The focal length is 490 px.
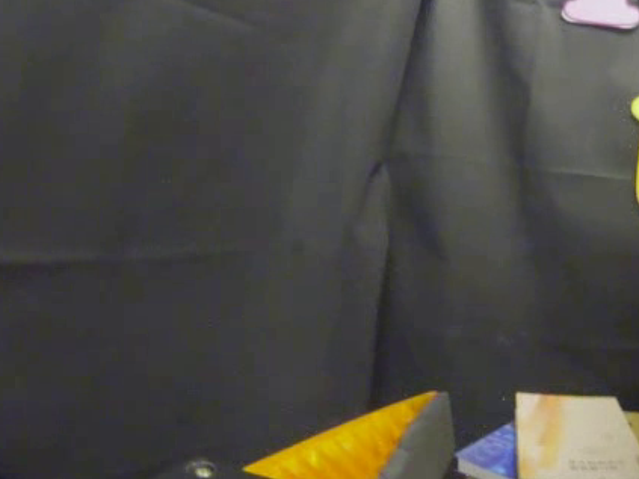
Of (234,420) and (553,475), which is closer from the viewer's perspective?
(553,475)

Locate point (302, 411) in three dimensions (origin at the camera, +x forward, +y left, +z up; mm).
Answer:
(951, 71, -392)

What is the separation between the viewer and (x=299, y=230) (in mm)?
915

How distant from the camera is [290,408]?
3.040 ft

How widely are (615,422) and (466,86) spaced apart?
2.717ft

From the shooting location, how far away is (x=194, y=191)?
750 millimetres

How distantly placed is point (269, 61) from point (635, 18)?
0.759 m

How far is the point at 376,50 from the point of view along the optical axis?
38.13 inches

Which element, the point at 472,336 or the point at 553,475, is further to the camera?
the point at 472,336

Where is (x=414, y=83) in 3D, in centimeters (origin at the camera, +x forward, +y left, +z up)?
(104.1, -20.5, 40.1)

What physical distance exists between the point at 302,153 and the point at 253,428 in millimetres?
586

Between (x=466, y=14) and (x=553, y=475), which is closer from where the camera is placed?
(x=553, y=475)

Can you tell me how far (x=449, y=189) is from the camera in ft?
3.329

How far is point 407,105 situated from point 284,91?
0.350 metres

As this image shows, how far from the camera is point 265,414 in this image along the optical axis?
2.897 feet

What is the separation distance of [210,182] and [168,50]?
0.233 meters

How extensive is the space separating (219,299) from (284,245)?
0.174 m

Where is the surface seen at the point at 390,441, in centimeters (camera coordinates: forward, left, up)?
(12.2, -1.2, -6.2)

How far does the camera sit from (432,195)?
1039 millimetres

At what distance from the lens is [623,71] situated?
0.775 m

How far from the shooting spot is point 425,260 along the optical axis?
42.01 inches
